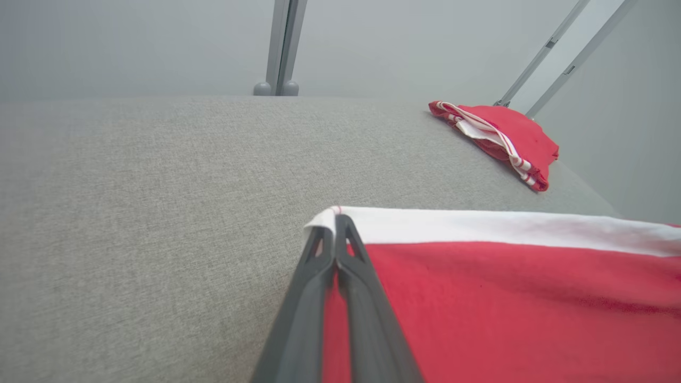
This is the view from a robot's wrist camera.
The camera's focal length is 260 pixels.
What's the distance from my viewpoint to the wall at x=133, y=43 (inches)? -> 16.0 in
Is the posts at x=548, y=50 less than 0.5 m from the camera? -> No
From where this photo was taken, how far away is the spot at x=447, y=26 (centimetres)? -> 68.1 cm
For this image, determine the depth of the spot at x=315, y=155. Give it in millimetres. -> 247 mm
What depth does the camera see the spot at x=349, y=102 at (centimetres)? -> 35.7 cm
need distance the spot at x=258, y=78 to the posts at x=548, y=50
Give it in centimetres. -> 97.9 cm
